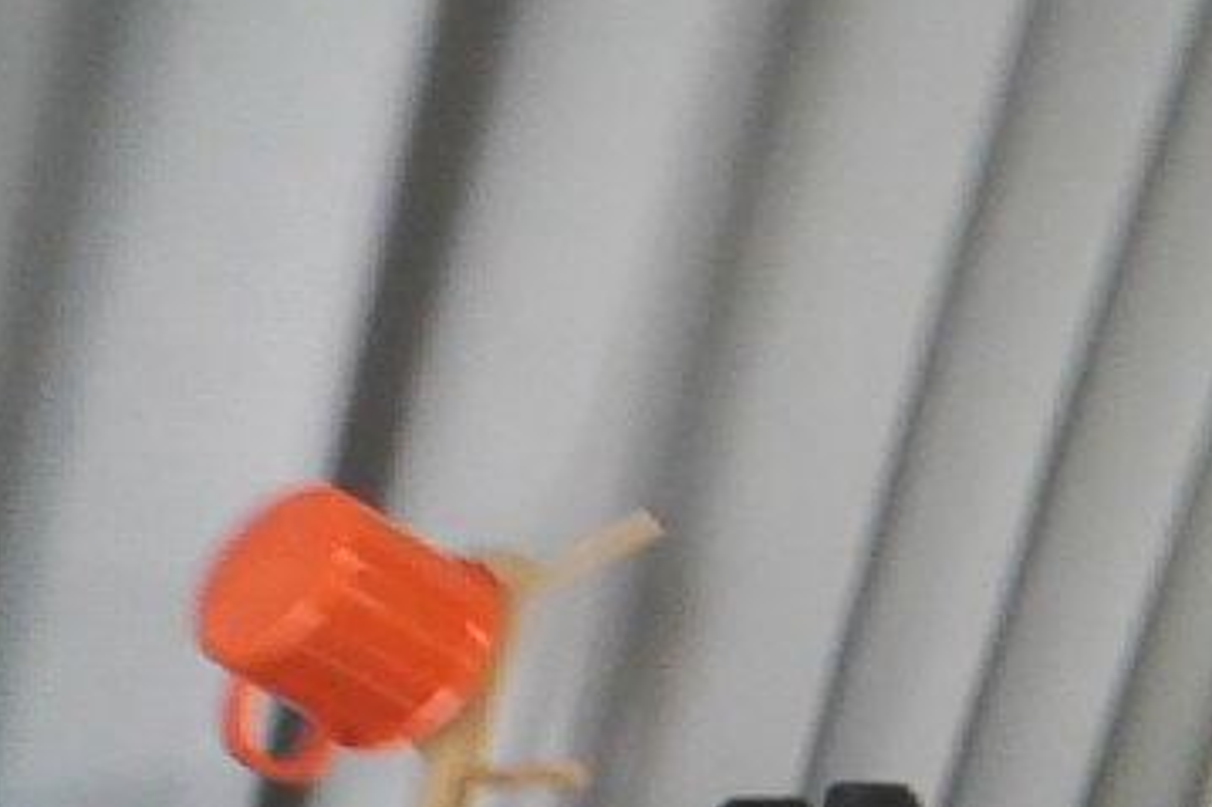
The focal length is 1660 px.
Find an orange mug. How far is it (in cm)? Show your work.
Pixel: (339, 612)
Opposite edges: (203, 579), (454, 711)
Size in the image = sqrt((454 - 203)**2 + (711 - 579)**2) = 284 px
Actual size ~ 8.5 cm
Depth = focal length * actual size / size in the image = 1660 * 8.5 / 284 = 49.7 cm
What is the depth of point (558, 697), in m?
0.714
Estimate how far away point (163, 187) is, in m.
0.573
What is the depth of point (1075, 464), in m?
0.858
